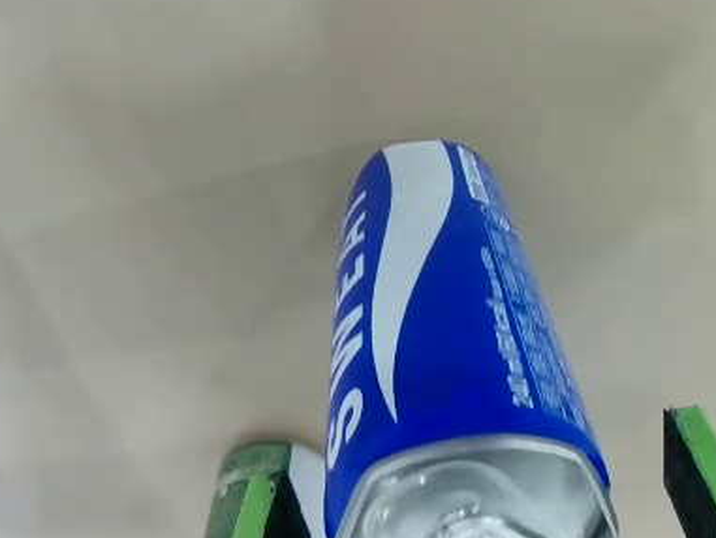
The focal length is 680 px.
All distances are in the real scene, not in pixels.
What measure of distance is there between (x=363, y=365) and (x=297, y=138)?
103 mm

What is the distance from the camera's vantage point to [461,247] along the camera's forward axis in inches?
5.25

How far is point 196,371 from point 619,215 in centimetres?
15.8

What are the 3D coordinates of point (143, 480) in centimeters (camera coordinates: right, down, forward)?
(-9.1, 8.8, 26.9)

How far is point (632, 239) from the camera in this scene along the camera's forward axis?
0.220 metres

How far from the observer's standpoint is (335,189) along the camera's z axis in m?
0.209

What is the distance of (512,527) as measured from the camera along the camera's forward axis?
9.9 cm

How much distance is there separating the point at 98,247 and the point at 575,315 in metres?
0.167

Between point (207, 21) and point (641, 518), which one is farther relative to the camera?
point (641, 518)

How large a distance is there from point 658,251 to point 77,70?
0.200 m

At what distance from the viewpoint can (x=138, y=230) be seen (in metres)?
0.215

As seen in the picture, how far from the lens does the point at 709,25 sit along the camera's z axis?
0.184 metres

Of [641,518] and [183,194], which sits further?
[641,518]

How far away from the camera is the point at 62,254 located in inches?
8.58

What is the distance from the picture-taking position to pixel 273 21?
184mm

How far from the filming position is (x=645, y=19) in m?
0.184

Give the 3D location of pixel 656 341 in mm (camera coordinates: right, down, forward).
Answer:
(113, 29, 242)

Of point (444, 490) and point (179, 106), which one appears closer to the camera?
point (444, 490)

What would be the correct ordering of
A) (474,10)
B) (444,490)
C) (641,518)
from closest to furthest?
1. (444,490)
2. (474,10)
3. (641,518)

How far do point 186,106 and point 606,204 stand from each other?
13.7 centimetres

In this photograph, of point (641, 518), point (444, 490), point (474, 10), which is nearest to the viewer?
point (444, 490)

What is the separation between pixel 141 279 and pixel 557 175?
14.1 cm

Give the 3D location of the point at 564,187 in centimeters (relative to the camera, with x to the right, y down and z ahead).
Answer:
(6.6, -2.6, 21.0)
